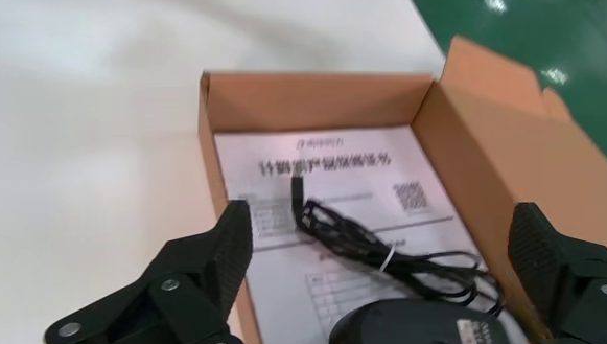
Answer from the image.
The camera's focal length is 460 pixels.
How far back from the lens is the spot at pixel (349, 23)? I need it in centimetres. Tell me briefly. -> Along the camera's viewing axis, the spot at pixel (349, 23) is 48.5 centimeters out.
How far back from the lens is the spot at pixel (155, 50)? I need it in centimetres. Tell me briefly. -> Along the camera's viewing axis, the spot at pixel (155, 50) is 37.5 centimeters out.
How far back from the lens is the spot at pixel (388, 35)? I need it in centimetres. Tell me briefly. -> Along the camera's viewing axis, the spot at pixel (388, 35) is 48.1 centimeters out.
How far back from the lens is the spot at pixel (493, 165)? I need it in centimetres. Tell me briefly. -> Along the camera's viewing axis, the spot at pixel (493, 165) is 28.6 centimeters out.
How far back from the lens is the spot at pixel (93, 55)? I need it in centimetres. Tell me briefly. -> Along the camera's viewing axis, the spot at pixel (93, 55) is 35.1 centimeters out.
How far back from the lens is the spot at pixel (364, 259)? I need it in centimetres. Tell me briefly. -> Along the camera's viewing axis, the spot at pixel (364, 259) is 26.6 centimeters out.
